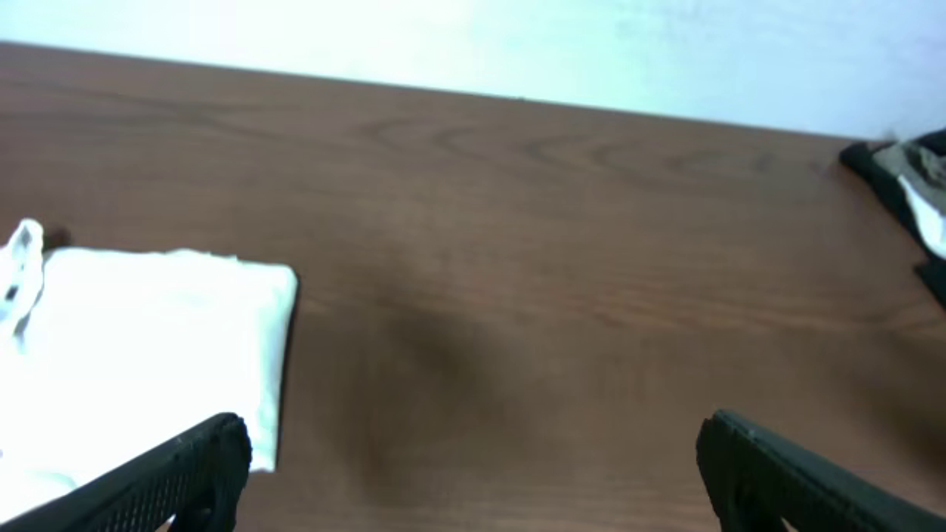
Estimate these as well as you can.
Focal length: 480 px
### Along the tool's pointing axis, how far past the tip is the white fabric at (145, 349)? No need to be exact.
0.21 m

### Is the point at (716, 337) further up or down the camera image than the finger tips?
up

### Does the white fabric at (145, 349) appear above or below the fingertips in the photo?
above

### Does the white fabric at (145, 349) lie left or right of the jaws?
left

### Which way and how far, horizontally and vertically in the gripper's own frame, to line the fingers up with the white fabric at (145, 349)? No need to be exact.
left 0.24 m and down 0.13 m

